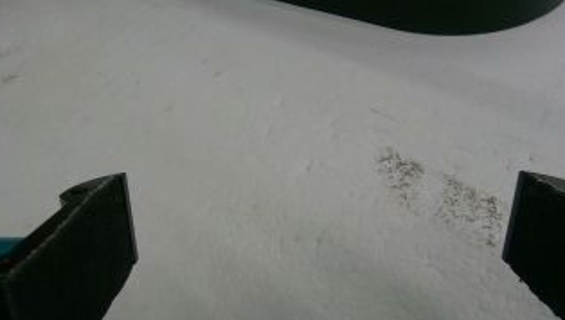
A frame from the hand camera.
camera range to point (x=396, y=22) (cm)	21
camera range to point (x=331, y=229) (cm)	14
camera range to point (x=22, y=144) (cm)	19
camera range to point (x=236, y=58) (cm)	21
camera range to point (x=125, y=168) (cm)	17
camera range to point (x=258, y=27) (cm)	23
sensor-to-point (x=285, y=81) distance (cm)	20
